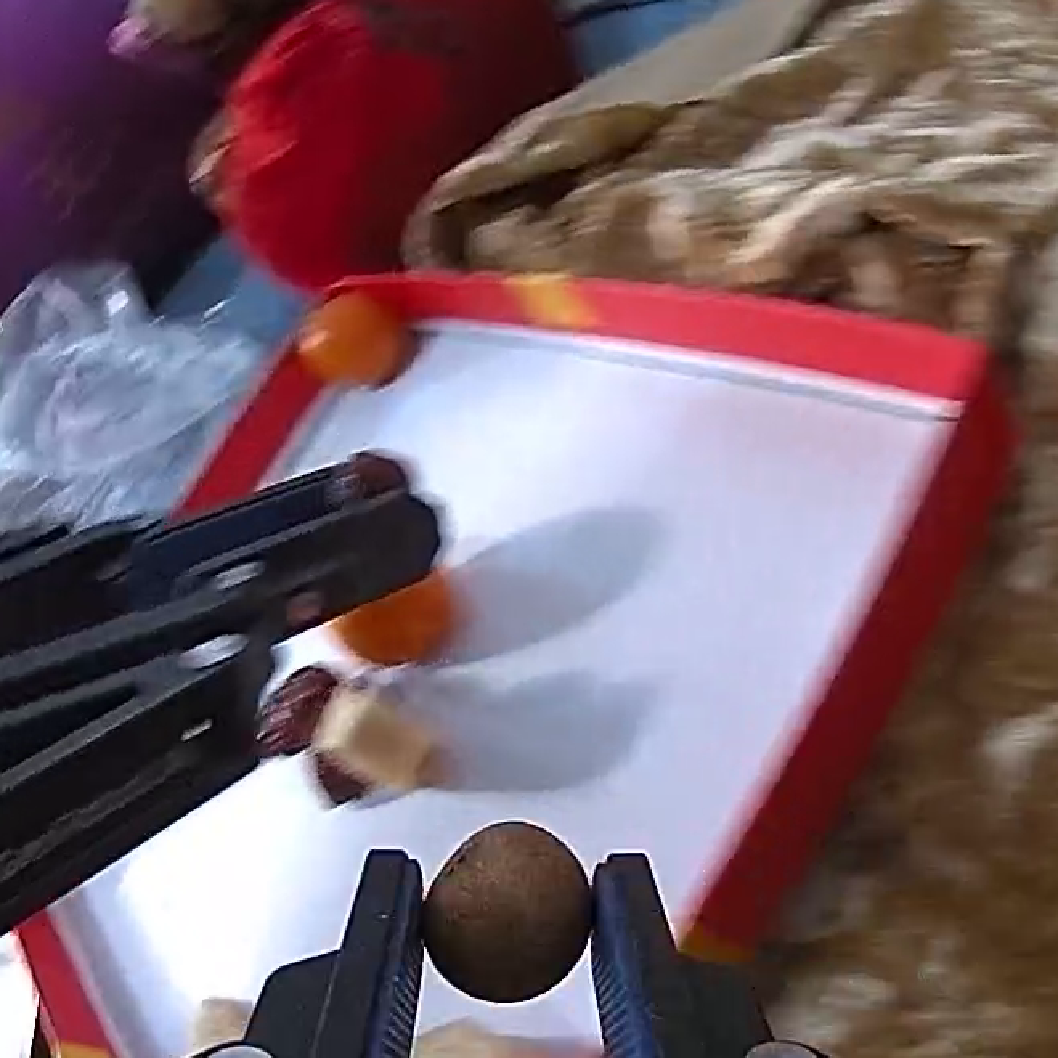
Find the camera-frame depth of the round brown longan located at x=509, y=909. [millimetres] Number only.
114
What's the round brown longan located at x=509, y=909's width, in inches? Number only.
0.9
